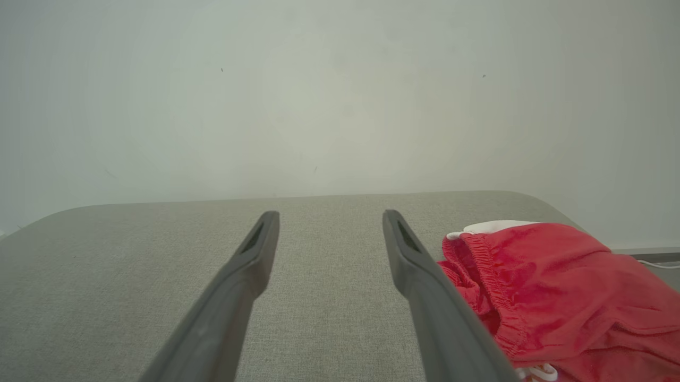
Seen from the camera, the point at [534, 136] lies further off than the point at [79, 269] by about 18.7 centimeters.
Of the point at [358, 215] and the point at [370, 40], the one sitting further away is the point at [370, 40].
The estimated distance from the point at [79, 269] to the point at [534, 136] is 69.1 centimeters.
The point at [521, 131] sits 46.4 centimeters from the camera.
In camera coordinates, the point at [475, 171] has a depth of 51.2 centimeters.
